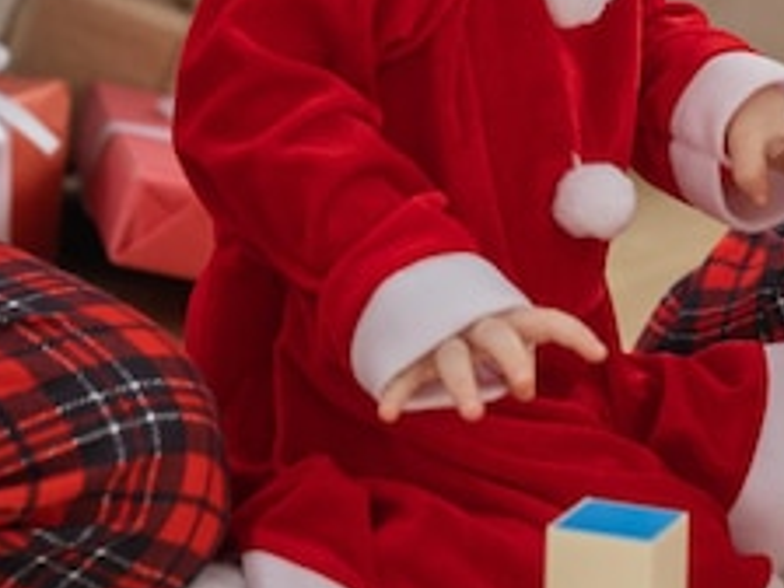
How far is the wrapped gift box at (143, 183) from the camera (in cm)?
207.8
